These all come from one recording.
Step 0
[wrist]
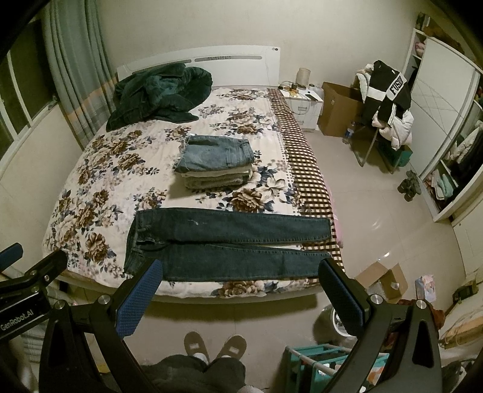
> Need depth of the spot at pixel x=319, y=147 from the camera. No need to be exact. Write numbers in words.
sixty-nine inches
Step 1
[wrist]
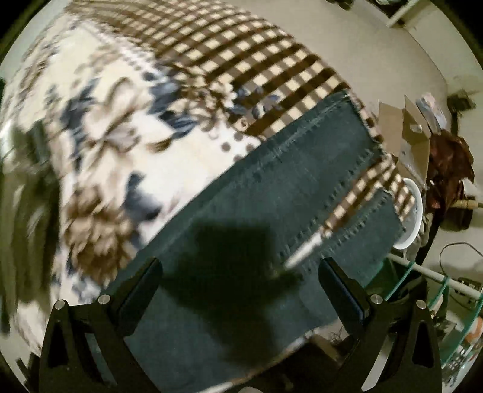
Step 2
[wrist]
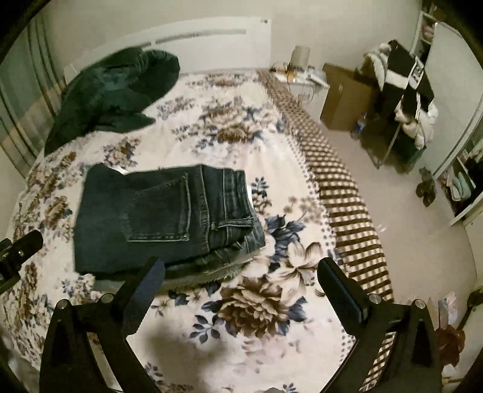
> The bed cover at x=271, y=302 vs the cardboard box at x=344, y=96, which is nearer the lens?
the bed cover
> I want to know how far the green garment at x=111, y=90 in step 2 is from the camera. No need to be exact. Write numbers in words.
twenty-three inches
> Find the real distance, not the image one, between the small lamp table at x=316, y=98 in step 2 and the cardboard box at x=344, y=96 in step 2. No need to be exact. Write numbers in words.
ten inches
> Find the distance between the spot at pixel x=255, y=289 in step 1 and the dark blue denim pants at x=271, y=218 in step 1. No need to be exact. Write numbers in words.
four inches
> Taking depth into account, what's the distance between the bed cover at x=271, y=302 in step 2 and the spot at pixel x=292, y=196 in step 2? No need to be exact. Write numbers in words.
nine inches
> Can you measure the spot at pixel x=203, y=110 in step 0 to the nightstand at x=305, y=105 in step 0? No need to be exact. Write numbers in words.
forty inches
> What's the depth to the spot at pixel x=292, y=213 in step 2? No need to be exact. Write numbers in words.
fifteen inches
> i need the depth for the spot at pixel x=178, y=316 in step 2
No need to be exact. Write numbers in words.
ten inches
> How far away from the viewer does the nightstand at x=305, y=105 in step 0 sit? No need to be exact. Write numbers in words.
sixty-three inches
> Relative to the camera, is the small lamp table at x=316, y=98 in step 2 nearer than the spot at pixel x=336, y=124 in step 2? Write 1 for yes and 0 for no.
1
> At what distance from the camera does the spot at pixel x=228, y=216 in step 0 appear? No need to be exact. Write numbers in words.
twenty-nine inches
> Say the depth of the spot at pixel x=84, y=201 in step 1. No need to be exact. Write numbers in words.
eight inches
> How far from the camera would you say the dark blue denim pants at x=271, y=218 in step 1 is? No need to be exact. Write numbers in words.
ten inches
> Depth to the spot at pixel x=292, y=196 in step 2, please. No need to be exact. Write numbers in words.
sixteen inches
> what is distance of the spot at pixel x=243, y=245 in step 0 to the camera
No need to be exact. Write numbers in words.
twenty-seven inches
